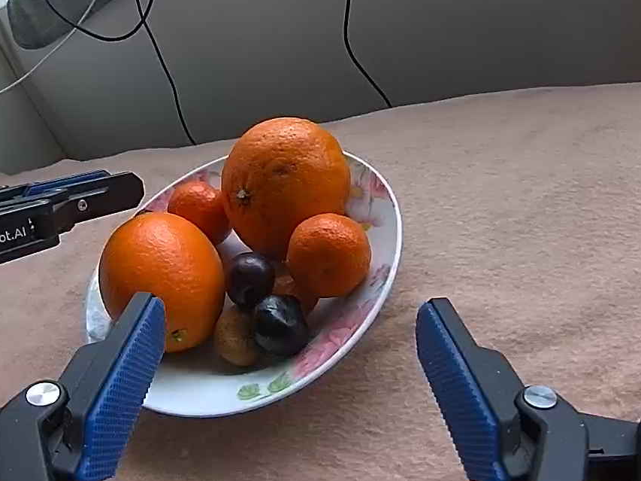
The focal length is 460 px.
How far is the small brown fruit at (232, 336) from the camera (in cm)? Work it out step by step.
Actual span ≈ 2.9 cm
Endpoints: (225, 307), (241, 368)
Apparent span = sqrt((241 - 225)^2 + (368 - 307)^2) = 63 px
Distance = focal length * actual span / apparent span = 460 * 2.9 / 63 = 21.2 cm
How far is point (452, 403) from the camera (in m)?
0.086
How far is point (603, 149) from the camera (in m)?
0.235
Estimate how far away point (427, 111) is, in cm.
32.5
